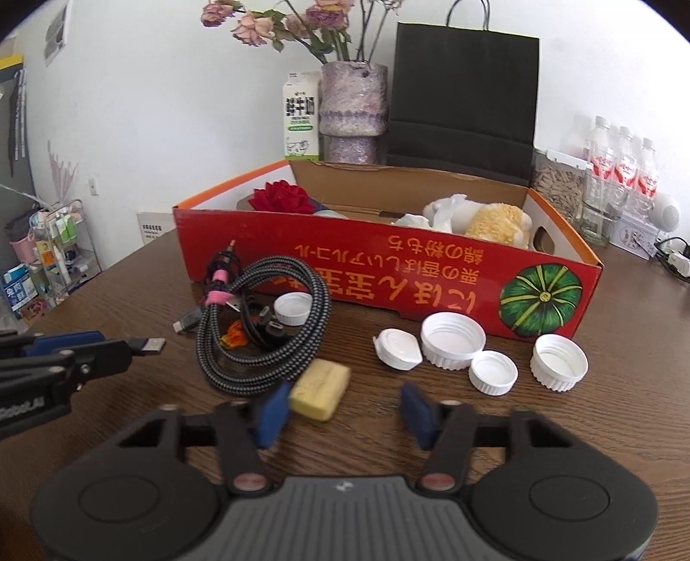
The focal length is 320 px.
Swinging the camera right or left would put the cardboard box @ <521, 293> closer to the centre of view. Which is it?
right
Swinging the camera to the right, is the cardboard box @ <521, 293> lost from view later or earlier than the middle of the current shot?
later
